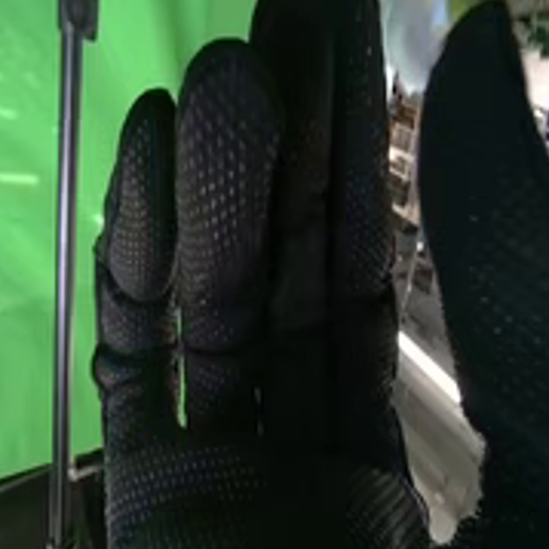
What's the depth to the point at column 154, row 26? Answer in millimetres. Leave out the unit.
1101
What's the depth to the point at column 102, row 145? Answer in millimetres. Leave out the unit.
1084
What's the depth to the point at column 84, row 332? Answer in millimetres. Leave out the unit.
1206
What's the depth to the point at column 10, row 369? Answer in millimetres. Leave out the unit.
1097
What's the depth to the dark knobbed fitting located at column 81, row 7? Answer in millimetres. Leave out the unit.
312
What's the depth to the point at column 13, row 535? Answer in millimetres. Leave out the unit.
2229
